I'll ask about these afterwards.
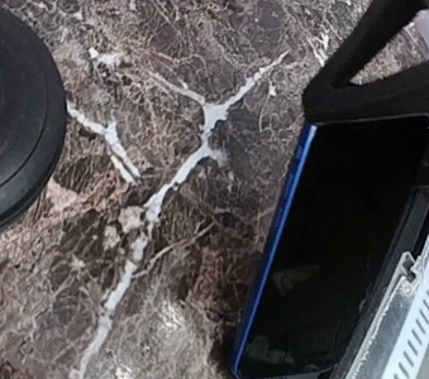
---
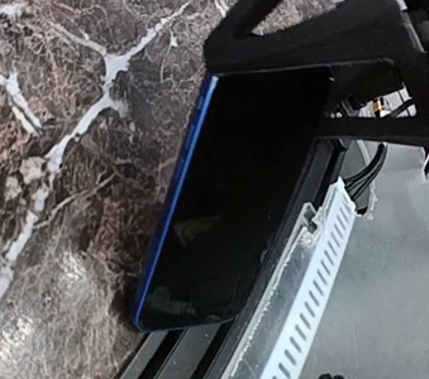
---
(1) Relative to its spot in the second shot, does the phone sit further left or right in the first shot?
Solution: Right
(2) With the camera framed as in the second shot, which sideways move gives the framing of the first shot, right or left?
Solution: Left
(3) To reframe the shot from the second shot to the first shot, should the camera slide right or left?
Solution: Left
